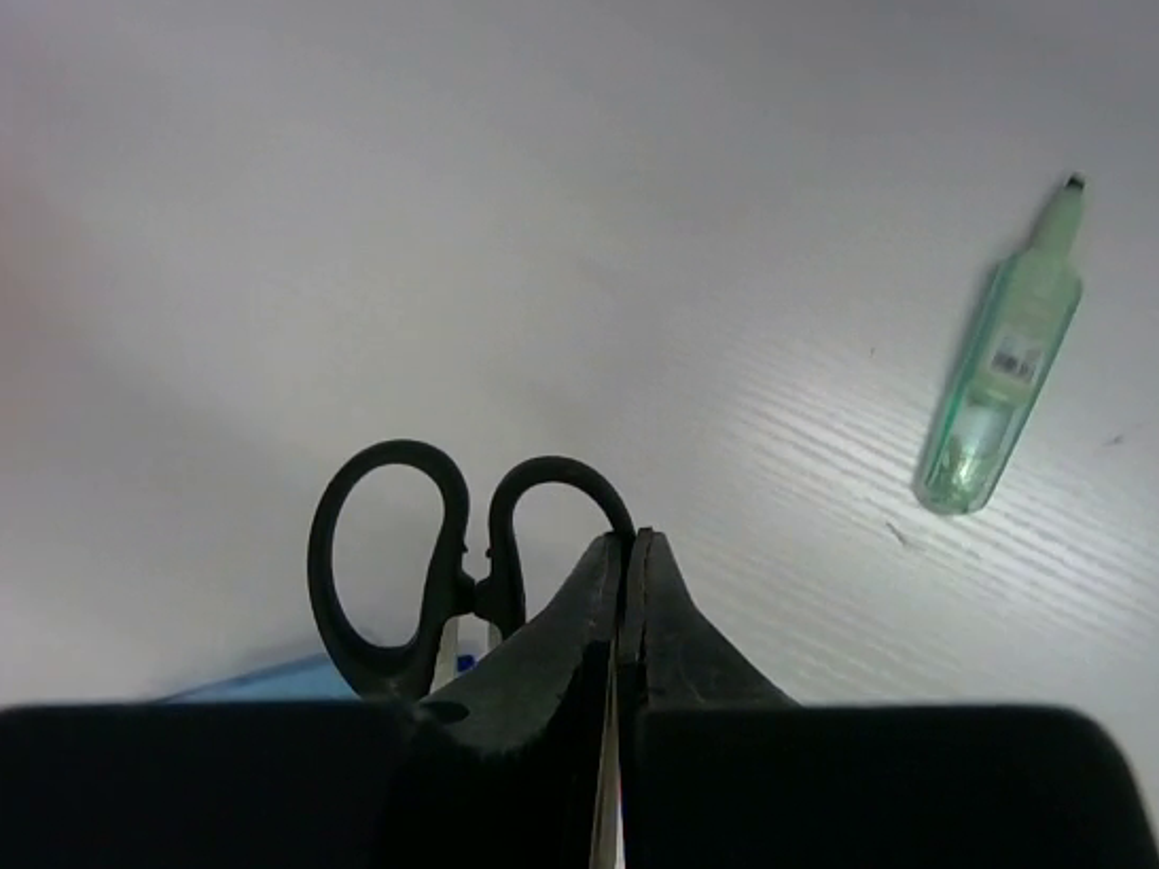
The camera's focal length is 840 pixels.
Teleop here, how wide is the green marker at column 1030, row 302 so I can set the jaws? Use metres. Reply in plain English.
The real-world width of the green marker at column 1030, row 302 is close to 0.025 m.
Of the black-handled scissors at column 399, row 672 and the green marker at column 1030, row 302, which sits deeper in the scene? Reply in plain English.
Between the green marker at column 1030, row 302 and the black-handled scissors at column 399, row 672, the one that lies farther from the camera is the green marker.
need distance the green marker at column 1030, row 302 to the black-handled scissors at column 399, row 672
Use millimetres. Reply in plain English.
The actual distance between the green marker at column 1030, row 302 and the black-handled scissors at column 399, row 672 is close to 217 mm.
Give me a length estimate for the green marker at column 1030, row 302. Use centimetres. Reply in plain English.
At full length, the green marker at column 1030, row 302 measures close to 11.7 cm.
